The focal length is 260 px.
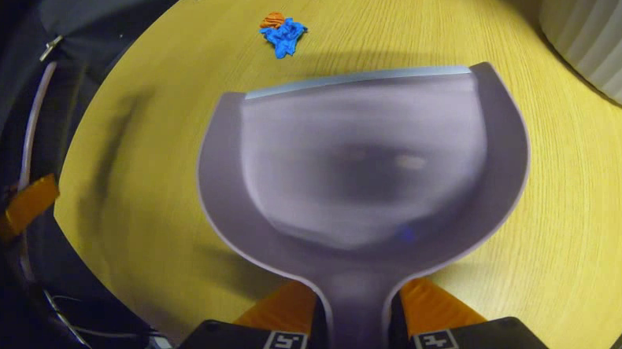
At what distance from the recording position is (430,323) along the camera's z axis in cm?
7.3

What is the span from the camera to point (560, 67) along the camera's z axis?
0.418 ft

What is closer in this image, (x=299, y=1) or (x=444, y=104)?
(x=444, y=104)

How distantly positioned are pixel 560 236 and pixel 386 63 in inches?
7.91

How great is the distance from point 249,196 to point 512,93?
21.8 centimetres

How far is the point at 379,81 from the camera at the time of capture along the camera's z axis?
163mm

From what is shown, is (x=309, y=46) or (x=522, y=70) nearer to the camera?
(x=522, y=70)

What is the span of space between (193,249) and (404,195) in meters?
0.16

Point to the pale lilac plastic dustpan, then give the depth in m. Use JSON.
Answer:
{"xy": [364, 162], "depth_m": 0.155}

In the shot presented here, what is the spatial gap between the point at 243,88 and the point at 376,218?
0.17 m

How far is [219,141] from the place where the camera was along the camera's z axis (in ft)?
0.56

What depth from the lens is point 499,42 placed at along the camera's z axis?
0.15 meters

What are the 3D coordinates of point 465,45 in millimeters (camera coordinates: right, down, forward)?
(132, -130, 164)

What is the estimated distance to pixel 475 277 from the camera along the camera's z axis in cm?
11.3

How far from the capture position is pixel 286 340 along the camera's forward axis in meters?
0.07

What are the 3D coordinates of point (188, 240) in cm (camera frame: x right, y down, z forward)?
(-10.0, 5.9, 17.9)

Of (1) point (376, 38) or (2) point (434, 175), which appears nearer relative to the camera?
(2) point (434, 175)

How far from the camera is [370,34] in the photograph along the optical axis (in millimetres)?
195
